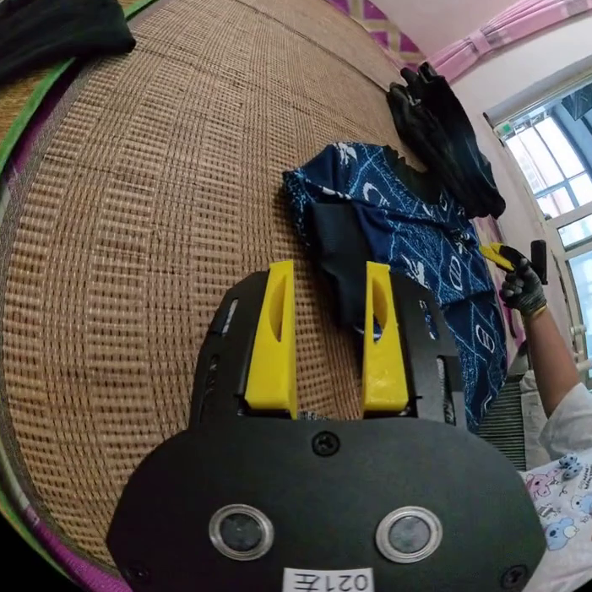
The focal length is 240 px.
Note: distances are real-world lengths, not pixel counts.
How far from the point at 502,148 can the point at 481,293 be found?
59.18 inches

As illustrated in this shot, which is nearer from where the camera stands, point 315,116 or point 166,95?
point 166,95

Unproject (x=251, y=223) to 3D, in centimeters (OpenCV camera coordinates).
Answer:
(-4.5, -6.9, 22.3)

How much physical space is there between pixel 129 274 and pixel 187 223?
6.4cm

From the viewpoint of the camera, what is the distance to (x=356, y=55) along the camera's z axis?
603 mm

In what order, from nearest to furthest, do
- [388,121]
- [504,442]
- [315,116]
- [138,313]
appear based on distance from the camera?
[138,313], [315,116], [388,121], [504,442]

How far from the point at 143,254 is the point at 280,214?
0.468ft

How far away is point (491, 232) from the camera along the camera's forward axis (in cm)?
101.4

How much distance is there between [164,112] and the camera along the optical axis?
7.19 inches

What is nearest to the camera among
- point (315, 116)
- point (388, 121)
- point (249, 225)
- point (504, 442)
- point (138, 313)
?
point (138, 313)

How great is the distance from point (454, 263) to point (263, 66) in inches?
22.03

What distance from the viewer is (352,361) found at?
0.255 meters

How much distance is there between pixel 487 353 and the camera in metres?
0.471

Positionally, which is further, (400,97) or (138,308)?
(400,97)

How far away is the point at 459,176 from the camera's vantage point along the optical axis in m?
0.534

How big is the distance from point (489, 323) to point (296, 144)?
651mm

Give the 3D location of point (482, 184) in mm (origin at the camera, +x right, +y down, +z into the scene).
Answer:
(570, -332, 528)

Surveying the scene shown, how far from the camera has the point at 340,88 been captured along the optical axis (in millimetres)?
412

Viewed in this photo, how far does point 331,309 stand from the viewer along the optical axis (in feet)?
0.838

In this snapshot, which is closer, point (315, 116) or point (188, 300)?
point (188, 300)

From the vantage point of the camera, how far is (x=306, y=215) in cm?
24.1

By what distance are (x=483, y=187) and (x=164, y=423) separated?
34.69 inches

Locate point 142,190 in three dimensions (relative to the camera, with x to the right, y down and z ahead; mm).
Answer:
(-133, -82, 167)
